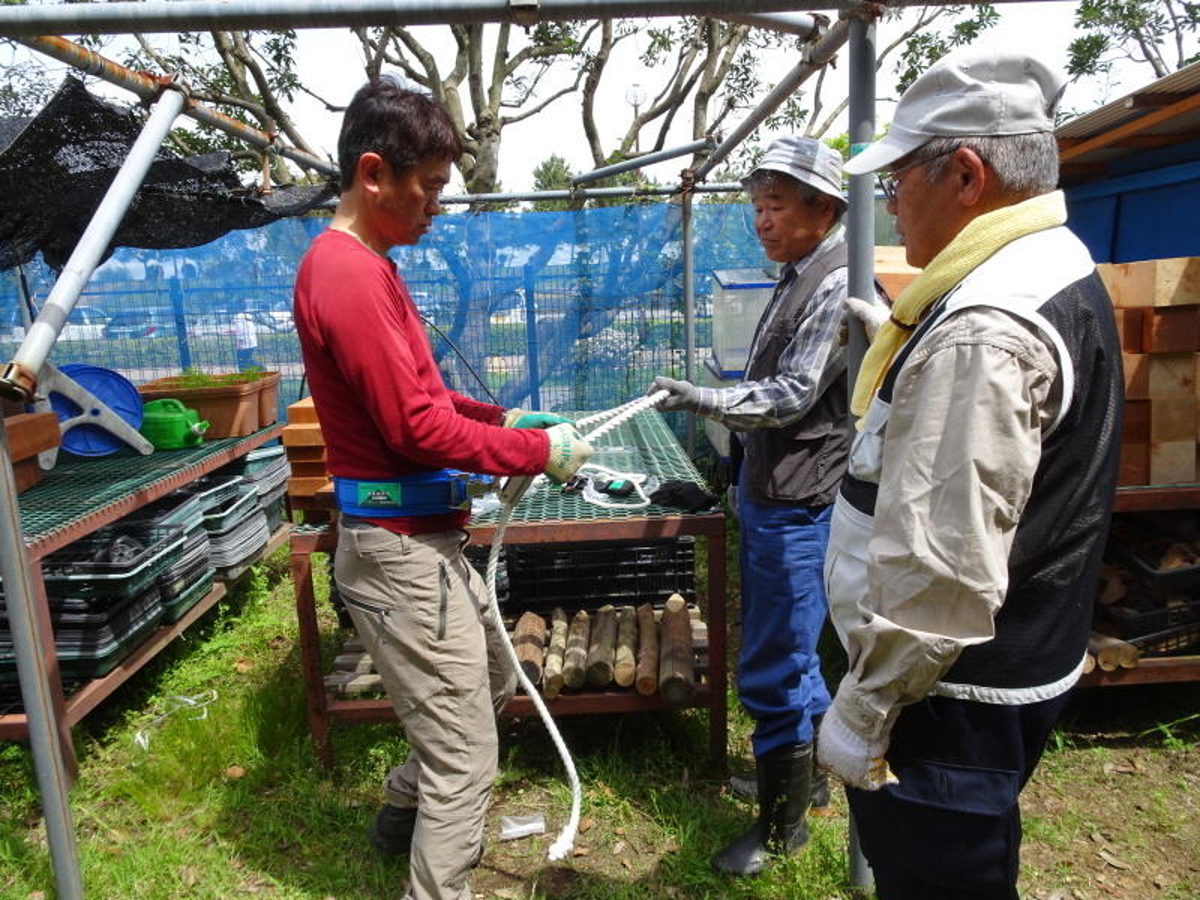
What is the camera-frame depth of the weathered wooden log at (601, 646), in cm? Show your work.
Opposite edges: (606, 606), (598, 687)
Real size across the view: about 33.7 cm
Apparent size = sqrt((606 - 598)^2 + (687 - 606)^2) = 81 px
Focal length: about 800 px
Distance from the camera = focal length * real size / apparent size = 800 * 33.7 / 81 = 332.8 cm
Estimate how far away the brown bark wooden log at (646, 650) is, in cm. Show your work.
Opposite edges: (649, 604), (646, 696)
Real size across the view: about 37.3 cm
Apparent size = sqrt((649 - 646)^2 + (696 - 604)^2) = 92 px
Distance from the camera = focal length * real size / apparent size = 800 * 37.3 / 92 = 324.3 cm
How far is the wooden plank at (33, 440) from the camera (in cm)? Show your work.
Opposite edges: (7, 442), (60, 433)
Real size across the view: about 22.7 cm
Apparent size = sqrt((60 - 7)^2 + (442 - 433)^2) = 54 px
Distance from the camera = focal length * real size / apparent size = 800 * 22.7 / 54 = 336.3 cm
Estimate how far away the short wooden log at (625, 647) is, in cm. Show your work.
Opposite edges: (629, 606), (623, 687)
Real size across the view: about 34.1 cm
Apparent size = sqrt((629 - 623)^2 + (687 - 606)^2) = 81 px
Distance from the camera = focal length * real size / apparent size = 800 * 34.1 / 81 = 336.8 cm
